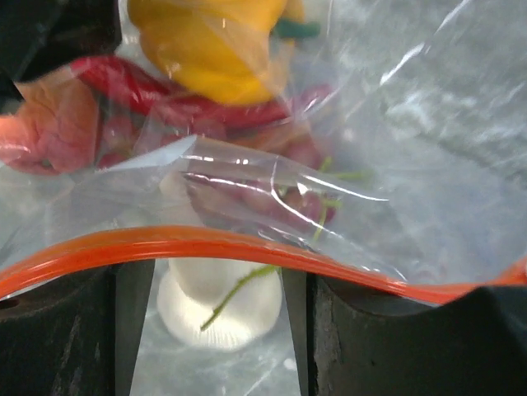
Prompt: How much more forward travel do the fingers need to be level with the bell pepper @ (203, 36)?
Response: The bell pepper @ (203, 36): 3.1 in.

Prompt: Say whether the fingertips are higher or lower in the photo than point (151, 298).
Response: In the photo, the fingertips appear higher than point (151, 298).

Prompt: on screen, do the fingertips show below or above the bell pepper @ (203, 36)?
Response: The fingertips appear below the bell pepper @ (203, 36) in the picture.

